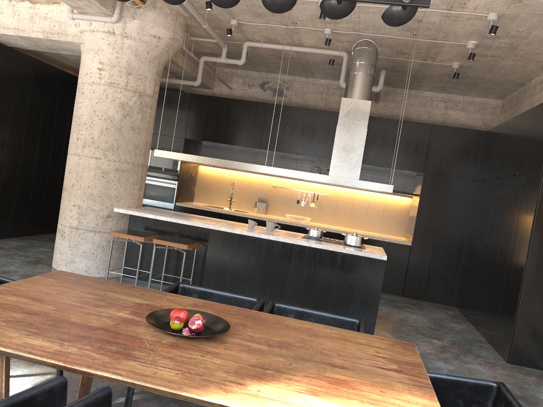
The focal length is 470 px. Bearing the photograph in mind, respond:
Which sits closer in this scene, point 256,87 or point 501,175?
point 501,175

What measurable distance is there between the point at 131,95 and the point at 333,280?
353cm

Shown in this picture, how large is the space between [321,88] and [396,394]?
7.98 metres

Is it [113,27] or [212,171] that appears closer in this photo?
[113,27]

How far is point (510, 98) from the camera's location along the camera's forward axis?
824cm

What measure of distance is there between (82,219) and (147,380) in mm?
4814

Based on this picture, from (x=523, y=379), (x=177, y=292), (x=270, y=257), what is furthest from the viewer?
(x=270, y=257)

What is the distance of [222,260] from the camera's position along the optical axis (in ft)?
19.2

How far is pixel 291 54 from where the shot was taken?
26.1 feet

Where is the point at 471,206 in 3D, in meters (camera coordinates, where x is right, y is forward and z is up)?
(3.37, 7.93, -0.06)

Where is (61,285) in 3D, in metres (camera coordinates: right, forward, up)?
(-1.29, 2.89, -0.50)

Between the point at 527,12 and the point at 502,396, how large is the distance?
4279mm

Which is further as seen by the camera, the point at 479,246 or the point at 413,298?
the point at 413,298

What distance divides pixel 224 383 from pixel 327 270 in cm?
385

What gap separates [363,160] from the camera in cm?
824

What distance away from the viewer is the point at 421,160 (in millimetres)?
8068

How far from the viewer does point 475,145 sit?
25.9 feet

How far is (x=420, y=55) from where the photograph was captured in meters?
6.96

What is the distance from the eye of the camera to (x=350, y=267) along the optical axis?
18.3 feet

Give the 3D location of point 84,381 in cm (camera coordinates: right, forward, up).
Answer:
(-114, 288, -109)

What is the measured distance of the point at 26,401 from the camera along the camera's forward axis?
1.65m

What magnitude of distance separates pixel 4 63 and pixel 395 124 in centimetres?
632

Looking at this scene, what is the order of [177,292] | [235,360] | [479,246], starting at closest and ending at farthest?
[235,360], [177,292], [479,246]
